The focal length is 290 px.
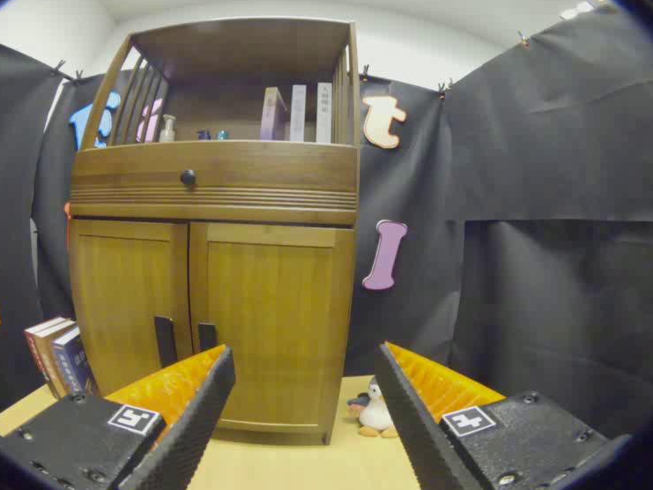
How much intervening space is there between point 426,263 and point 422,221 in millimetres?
196

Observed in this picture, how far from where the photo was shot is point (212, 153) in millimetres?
427

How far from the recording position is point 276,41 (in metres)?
0.586

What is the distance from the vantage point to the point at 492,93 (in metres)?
0.779

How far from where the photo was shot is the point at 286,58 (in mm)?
675

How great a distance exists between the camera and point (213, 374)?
0.112 m

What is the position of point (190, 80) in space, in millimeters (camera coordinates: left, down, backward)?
(471, -667, -751)

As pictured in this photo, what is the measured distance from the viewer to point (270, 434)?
0.562 m

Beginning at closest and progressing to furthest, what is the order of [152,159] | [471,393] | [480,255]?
1. [471,393]
2. [152,159]
3. [480,255]

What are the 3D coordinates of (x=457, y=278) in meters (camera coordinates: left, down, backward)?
(-0.568, 0.166, -1.112)

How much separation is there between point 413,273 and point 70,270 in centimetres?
112.8

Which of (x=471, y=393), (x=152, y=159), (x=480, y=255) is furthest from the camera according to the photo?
(x=480, y=255)

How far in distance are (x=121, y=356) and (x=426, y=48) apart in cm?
191.4

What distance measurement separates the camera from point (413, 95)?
108.7 centimetres

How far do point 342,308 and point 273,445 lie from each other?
465 millimetres

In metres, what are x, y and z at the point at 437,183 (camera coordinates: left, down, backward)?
(-0.475, -0.291, -1.105)

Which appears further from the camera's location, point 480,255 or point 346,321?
point 480,255

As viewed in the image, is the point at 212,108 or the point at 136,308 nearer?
the point at 136,308

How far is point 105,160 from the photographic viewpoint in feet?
1.268

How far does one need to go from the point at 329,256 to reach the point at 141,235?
13.19 inches

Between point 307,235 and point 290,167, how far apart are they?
133 mm

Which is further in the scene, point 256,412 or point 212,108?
point 212,108

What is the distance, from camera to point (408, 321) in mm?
1107
